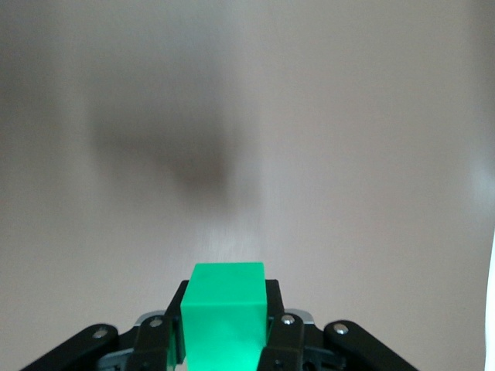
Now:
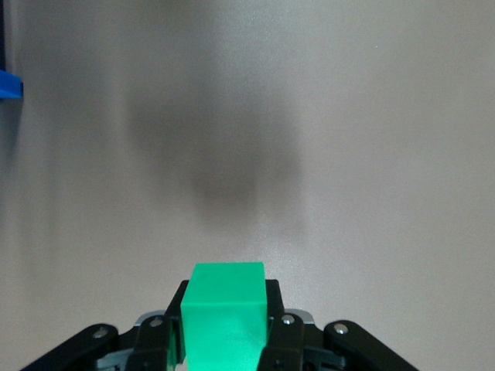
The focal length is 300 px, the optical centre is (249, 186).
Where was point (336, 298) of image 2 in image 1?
[244, 57]
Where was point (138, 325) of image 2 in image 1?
on the gripper
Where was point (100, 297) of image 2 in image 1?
out of view
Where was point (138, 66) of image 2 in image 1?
out of view
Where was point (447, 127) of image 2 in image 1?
out of view
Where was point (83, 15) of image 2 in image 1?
out of view
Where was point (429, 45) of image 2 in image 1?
out of view
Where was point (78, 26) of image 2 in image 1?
out of view
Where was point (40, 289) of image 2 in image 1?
out of view
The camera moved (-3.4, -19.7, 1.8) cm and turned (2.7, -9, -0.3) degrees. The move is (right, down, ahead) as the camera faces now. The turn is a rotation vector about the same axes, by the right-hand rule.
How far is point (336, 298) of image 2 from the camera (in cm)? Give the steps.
Match in image 1: (244, 57)
Lens distortion: small
With the camera's turn undone = (244, 57) rotated by (-2.7, 9, 0.3) degrees = (292, 72)
Shift in y = 72 - 298 = -226 px
Pixels from centre = 72 - 186 = -114 px
Depth = (focal length × move down - pixels from centre × move ahead) / shift = (300 × (-19.7) - (-114) × 1.8) / (-226) = (-5910 - (-205.2)) / (-226) = -5704.8 / (-226) = 25.2 cm
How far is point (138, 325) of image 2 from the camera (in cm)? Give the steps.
Match in image 1: it moves with the camera, so can't triangulate
Depth by eye ≈ 12.0 cm
